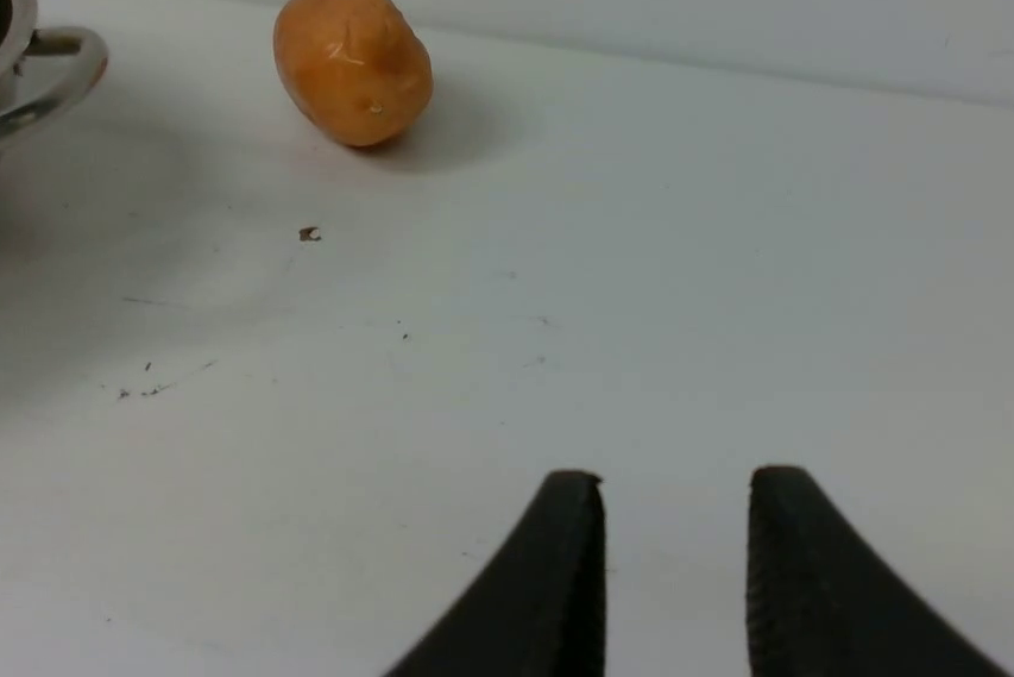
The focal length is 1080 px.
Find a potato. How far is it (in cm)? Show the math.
Position in the image: (350, 54)
Edges: (295, 101), (407, 23)
Span in the image = √((407 - 295)² + (101 - 23)²) = 136 px
Actual span ≈ 5.8 cm
Depth = focal length × actual span / span in the image = 1080 × 5.8 / 136 = 46.1 cm
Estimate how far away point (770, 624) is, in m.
0.10
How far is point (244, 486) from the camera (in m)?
0.32
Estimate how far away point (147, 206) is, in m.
0.43
